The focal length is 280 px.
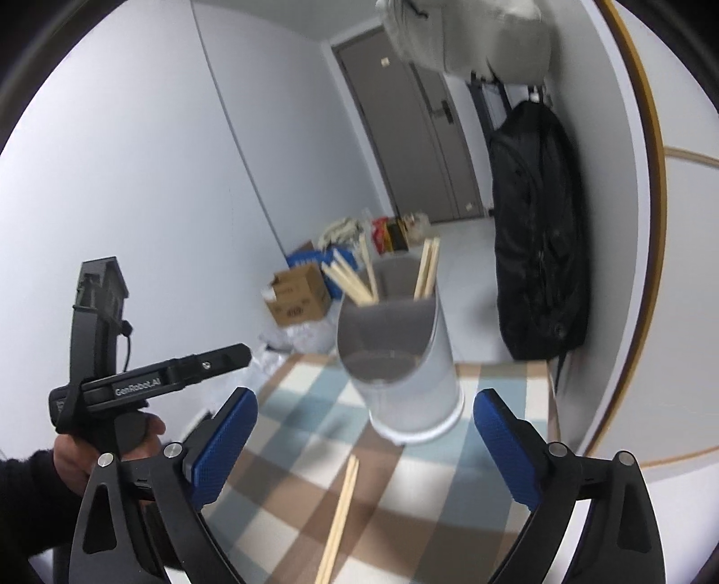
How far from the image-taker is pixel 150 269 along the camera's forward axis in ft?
2.700

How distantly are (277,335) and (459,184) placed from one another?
6.305 feet

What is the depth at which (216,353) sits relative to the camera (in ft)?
0.565

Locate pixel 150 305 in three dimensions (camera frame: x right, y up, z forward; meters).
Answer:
(-0.829, 0.024, 0.826)

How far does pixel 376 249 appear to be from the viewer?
1801mm

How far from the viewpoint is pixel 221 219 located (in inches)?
43.50

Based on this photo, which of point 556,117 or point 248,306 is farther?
point 248,306

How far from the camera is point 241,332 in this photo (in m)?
1.193

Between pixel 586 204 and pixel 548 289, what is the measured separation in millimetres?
147

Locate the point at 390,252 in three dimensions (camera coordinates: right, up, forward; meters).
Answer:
(0.168, 0.428, 1.992)

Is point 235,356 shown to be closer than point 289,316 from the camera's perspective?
Yes

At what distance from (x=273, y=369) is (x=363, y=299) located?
965 millimetres

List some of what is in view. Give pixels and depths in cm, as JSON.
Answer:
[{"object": "checked cloth", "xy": [405, 490], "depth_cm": 23.4}, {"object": "white cylindrical utensil holder", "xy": [400, 355], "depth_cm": 24.6}, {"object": "black backpack", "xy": [539, 234], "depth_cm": 30.8}]

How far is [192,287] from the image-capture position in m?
0.985

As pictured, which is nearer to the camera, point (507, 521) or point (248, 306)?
point (507, 521)

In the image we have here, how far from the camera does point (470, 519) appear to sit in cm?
18.1

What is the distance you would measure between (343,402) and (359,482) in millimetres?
134

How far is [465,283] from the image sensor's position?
135.9 cm
